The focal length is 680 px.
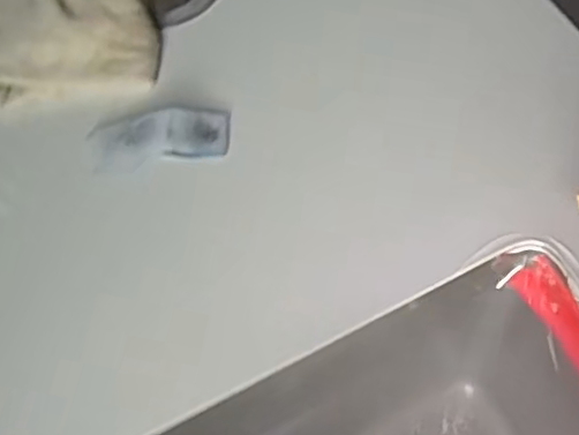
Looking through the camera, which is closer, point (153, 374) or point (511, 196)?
point (511, 196)

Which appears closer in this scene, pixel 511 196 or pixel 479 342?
pixel 511 196

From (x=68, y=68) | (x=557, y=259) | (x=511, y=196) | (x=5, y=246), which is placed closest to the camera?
(x=557, y=259)

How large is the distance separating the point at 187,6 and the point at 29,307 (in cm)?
25.0

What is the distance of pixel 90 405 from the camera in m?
0.53

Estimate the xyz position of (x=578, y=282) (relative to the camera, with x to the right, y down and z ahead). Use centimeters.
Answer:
(15.5, 3.5, 35.6)

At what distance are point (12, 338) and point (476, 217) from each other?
0.34 metres

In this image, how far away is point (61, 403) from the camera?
0.52 m

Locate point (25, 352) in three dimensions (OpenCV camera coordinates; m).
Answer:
(-0.194, 0.100, 0.511)

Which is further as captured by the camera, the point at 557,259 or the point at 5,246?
the point at 5,246

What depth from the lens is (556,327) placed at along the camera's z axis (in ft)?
1.21

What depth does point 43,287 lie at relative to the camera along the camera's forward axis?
0.53 metres

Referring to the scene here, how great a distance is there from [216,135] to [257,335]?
0.19 metres

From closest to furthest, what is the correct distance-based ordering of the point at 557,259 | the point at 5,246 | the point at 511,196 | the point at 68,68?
1. the point at 557,259
2. the point at 511,196
3. the point at 68,68
4. the point at 5,246

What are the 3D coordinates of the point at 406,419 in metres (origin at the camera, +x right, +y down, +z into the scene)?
(0.092, 0.158, 0.522)

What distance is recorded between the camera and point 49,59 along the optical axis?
0.44m

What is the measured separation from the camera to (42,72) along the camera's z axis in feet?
1.44

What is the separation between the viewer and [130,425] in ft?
1.74

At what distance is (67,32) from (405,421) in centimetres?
36.5

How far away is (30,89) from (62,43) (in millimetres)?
35

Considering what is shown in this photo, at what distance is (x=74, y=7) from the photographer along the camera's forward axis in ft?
1.45

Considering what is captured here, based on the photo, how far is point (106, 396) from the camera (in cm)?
53.6

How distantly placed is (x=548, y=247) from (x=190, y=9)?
281mm
